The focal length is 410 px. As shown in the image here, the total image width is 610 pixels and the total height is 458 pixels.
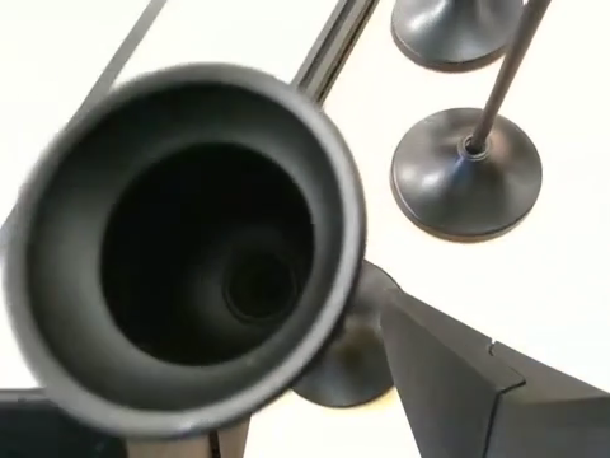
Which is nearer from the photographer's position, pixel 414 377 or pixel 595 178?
pixel 414 377

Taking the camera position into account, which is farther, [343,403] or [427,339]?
[343,403]

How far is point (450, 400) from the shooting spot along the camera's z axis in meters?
0.072

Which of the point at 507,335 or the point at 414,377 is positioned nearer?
the point at 414,377

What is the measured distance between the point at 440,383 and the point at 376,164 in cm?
15.4

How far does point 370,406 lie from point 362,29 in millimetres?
210

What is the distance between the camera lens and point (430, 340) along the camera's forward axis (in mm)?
78

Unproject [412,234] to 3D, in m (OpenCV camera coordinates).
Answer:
(0.052, 0.003, 0.202)

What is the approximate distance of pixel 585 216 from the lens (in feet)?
0.614

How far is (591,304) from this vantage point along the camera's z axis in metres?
0.175

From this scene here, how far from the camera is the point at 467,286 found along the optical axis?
18.8cm

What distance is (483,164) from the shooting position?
19.5 cm

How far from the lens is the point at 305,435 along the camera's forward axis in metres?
0.177

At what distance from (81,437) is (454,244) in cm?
18.4

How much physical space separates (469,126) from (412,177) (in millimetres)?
38

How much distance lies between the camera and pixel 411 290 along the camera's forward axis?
19.2 cm

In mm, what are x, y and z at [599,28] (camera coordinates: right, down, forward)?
(149, -102, 216)
